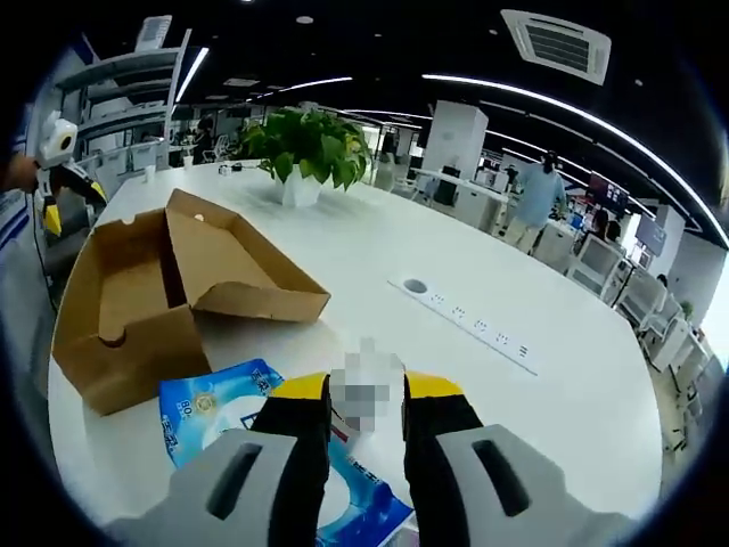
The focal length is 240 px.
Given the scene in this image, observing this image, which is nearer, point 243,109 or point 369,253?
point 369,253

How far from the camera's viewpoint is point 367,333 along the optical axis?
28.8cm

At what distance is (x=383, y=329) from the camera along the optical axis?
299 millimetres

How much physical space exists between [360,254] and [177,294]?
33.6 cm

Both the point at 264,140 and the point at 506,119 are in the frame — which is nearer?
the point at 264,140

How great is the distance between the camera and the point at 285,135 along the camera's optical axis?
502mm

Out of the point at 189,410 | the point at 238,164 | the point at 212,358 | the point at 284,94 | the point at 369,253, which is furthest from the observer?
the point at 284,94

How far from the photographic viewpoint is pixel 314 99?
5.319m

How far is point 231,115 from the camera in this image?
179.47 inches

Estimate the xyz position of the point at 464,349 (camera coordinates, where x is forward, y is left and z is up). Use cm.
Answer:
(28.9, -13.1, -10.7)

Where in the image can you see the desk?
(456, 376)

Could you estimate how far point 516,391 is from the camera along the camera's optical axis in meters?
0.229

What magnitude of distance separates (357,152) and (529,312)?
58.4 cm

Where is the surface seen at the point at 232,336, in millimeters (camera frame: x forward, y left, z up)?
(235, 151, -77)

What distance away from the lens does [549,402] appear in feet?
0.686

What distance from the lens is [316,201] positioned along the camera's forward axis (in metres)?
0.704

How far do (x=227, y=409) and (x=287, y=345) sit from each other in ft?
0.389

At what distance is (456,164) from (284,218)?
208.28 inches
